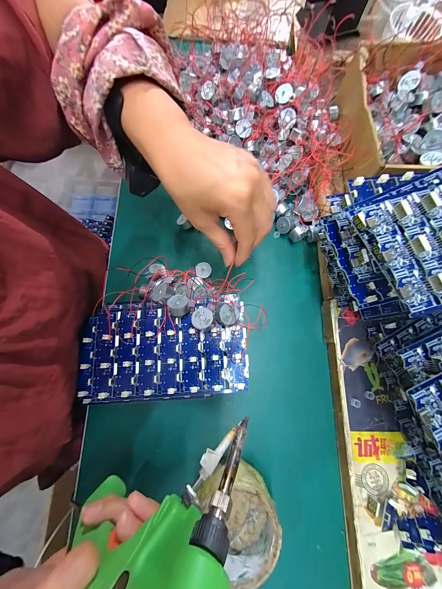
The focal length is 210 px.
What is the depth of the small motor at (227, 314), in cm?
23.2
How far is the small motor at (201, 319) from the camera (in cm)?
23.1
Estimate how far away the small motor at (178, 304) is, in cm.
23.6
